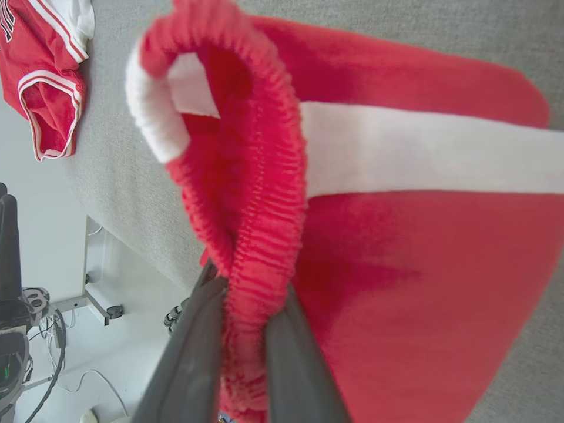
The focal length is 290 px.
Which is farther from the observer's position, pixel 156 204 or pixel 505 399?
pixel 156 204

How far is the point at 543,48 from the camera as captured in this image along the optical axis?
0.350ft

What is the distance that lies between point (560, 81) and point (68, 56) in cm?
40.8

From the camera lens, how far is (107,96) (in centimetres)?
29.8

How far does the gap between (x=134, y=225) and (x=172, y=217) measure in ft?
0.273

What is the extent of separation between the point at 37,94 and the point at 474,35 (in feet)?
1.443

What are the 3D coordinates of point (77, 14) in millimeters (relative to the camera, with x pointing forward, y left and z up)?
(283, 223, 216)

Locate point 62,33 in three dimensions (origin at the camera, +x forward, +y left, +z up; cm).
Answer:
(28.9, 24.5, 20.1)

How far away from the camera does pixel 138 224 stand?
0.989 feet

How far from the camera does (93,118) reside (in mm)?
331

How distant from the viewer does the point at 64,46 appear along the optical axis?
291 millimetres

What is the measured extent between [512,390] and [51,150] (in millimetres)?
503

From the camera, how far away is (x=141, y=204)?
288mm

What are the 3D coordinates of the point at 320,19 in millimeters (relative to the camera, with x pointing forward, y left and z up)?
(152, -20, 102)

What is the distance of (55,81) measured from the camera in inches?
12.14

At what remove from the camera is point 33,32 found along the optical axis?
300 mm

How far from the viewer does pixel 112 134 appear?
0.991ft

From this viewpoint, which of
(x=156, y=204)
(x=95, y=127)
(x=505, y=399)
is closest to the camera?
(x=505, y=399)

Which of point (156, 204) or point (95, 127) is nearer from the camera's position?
point (156, 204)

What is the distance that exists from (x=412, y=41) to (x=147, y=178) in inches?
9.39

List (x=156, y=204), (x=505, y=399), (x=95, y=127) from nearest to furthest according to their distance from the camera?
(x=505, y=399), (x=156, y=204), (x=95, y=127)

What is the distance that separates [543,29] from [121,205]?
1.164 ft
